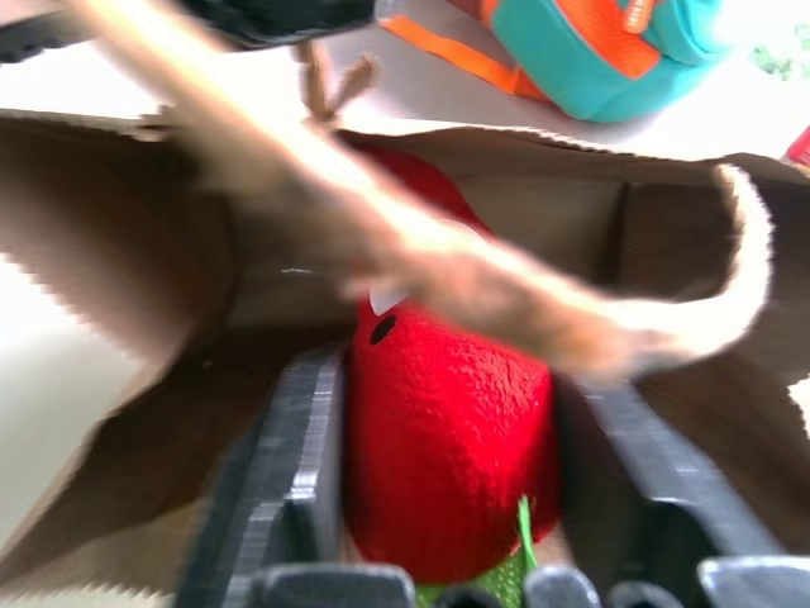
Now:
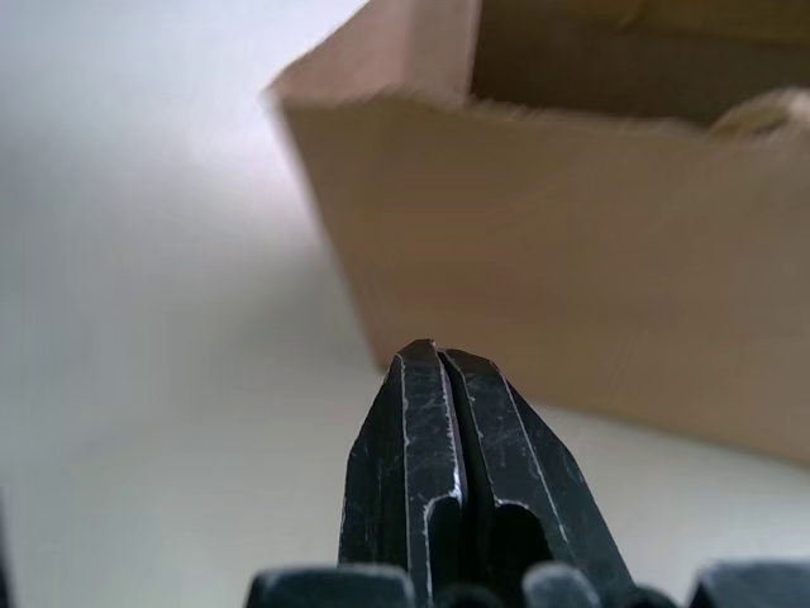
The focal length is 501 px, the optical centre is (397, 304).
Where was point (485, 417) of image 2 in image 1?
on the gripper
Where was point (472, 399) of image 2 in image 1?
on the gripper
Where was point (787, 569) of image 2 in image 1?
on the gripper
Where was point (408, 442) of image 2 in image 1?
on the gripper
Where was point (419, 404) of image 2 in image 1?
on the gripper
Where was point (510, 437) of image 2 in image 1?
on the gripper
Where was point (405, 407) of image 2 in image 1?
on the gripper
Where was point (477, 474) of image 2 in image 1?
on the gripper
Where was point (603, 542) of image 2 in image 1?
on the gripper
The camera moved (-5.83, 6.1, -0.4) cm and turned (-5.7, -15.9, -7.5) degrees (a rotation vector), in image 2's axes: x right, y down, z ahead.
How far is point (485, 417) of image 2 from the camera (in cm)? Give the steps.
In image 1: it moves with the camera, so can't triangulate
Depth by eye: about 6.6 cm
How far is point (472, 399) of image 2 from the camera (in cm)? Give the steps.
In image 1: it moves with the camera, so can't triangulate
Depth by eye: about 6.8 cm
